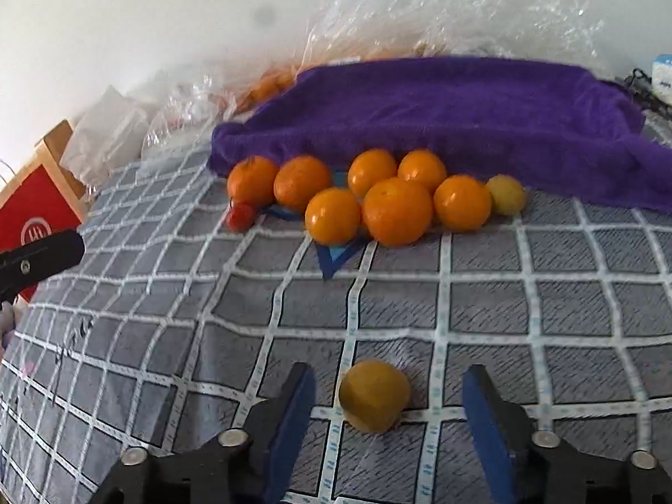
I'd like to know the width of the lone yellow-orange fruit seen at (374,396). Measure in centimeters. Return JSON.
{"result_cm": 2.7}
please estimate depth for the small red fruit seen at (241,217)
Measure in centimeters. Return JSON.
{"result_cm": 22.4}
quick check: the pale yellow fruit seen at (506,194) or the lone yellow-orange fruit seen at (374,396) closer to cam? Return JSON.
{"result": "lone yellow-orange fruit"}
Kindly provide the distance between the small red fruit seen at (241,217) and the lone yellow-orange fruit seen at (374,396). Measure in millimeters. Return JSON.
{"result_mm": 166}
